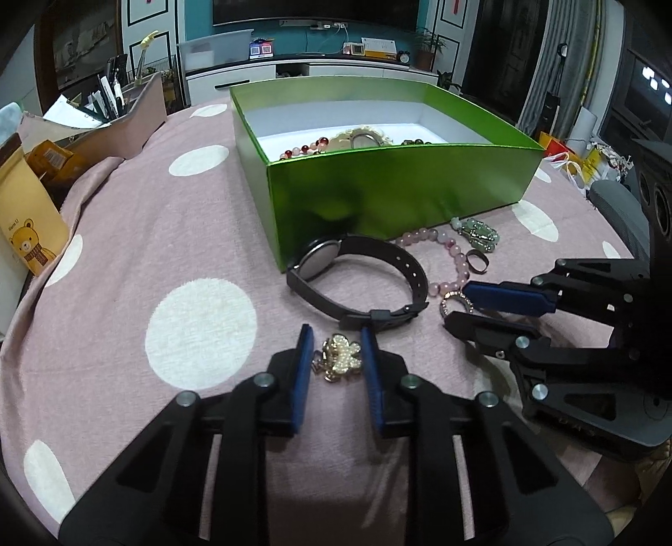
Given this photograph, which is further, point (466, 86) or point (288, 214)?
point (466, 86)

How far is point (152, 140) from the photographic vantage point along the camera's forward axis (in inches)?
11.28

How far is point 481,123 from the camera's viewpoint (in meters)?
0.24

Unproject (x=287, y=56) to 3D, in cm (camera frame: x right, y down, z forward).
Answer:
(-33.9, -145.9, 133.5)

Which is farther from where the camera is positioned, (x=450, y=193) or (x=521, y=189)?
(x=521, y=189)

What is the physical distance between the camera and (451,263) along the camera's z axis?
6.70 inches

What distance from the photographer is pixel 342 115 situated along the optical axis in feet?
0.95

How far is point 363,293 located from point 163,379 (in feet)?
0.41

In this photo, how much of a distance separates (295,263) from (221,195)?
0.403ft

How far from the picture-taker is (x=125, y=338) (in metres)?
0.12

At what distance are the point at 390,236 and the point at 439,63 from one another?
2791mm

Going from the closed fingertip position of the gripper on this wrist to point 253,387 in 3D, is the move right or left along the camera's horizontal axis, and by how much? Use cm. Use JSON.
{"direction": "left", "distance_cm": 2.6}

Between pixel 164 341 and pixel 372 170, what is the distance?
14.7cm

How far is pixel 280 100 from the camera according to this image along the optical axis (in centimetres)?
24.3

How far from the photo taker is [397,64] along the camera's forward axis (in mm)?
1573

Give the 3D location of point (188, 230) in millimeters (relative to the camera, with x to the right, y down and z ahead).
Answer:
(-112, -27, 173)

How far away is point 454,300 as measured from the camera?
0.494ft

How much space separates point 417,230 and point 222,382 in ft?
0.52

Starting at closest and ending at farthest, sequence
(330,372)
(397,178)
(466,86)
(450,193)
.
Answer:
1. (330,372)
2. (397,178)
3. (450,193)
4. (466,86)

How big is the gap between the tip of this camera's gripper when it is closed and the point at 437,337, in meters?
0.06

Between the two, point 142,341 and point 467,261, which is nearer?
point 142,341

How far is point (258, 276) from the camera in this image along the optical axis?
0.501 ft

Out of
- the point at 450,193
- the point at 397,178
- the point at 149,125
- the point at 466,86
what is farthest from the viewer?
the point at 466,86

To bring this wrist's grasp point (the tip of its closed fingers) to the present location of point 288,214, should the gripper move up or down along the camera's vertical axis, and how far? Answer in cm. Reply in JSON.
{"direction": "up", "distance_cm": 6.0}

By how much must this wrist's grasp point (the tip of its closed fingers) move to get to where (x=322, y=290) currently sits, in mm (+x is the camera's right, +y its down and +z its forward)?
(-8, -21, 19)

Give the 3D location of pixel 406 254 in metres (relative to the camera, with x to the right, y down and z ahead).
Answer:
(0.040, -0.007, 0.143)

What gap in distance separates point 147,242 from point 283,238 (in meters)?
0.12
